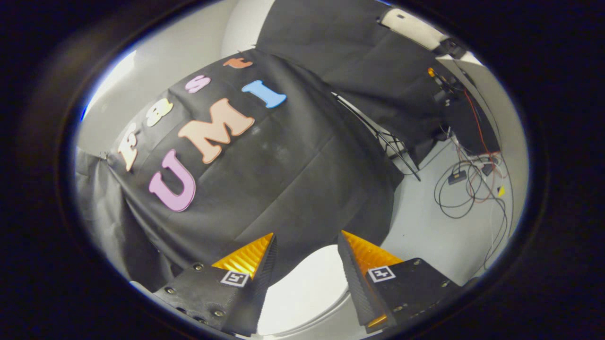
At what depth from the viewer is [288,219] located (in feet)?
2.424

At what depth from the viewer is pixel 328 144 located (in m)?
0.847

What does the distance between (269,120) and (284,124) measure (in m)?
0.093

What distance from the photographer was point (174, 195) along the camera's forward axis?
62.4cm

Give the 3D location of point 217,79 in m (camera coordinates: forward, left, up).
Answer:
(0.798, 0.670, 0.838)

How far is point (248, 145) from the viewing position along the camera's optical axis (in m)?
0.768

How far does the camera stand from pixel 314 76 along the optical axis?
0.940 metres

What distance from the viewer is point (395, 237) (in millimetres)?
739

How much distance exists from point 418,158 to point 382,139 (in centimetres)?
35.6

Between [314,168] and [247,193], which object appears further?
[314,168]

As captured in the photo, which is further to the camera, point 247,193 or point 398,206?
point 398,206

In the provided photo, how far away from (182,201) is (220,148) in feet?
1.325

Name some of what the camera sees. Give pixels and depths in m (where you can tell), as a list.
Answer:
- white toilet lid (302, 290)
- black cloth wall (293, 179): 0.786 m
- pale floor (425, 226): 0.585 m

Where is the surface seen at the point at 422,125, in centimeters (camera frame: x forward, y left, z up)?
(81.5, -82.6, 41.1)

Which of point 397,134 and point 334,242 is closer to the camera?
point 334,242

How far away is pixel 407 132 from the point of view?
922 mm

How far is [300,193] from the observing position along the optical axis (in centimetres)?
77.8

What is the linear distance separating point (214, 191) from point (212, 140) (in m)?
0.312
